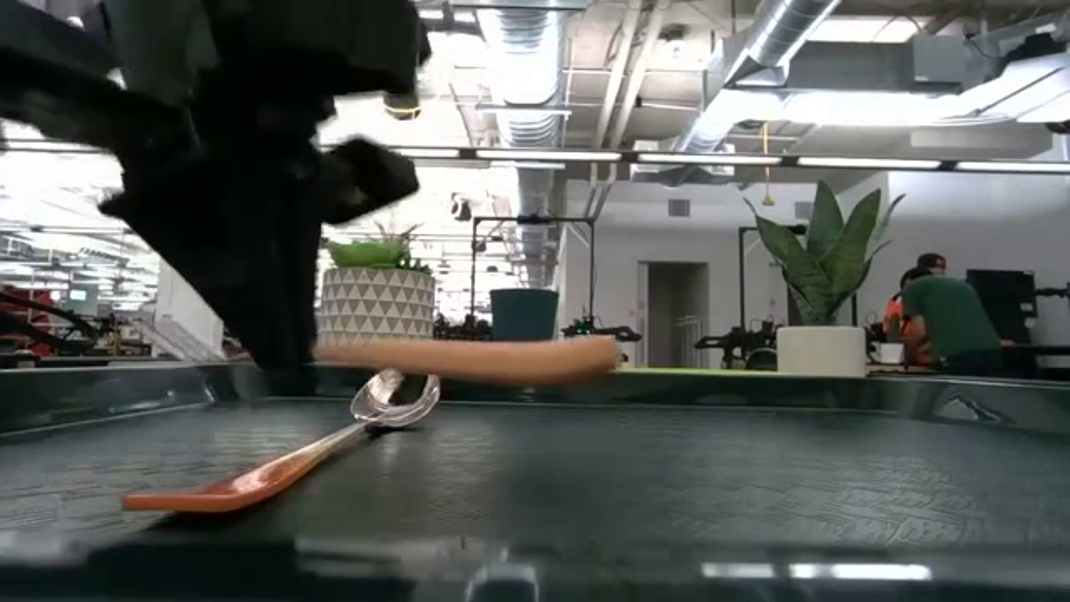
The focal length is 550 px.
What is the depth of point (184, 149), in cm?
16.7
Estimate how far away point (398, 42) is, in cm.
19.1
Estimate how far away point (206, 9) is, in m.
0.177
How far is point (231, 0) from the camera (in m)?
0.173
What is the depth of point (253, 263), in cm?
18.8
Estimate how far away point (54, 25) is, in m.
0.128
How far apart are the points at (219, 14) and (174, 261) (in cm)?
8.5
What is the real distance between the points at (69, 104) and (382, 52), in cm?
8.9
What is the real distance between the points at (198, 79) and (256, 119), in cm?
4.0
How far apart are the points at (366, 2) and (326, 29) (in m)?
0.017
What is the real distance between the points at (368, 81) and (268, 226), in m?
0.065
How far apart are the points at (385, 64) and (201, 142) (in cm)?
6.3
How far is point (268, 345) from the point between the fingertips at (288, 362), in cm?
1.0
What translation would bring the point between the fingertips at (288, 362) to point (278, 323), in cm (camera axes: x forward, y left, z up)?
-0.9, 0.0, 1.5
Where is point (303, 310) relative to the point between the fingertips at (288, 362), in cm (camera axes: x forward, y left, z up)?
0.4, -0.4, 1.9
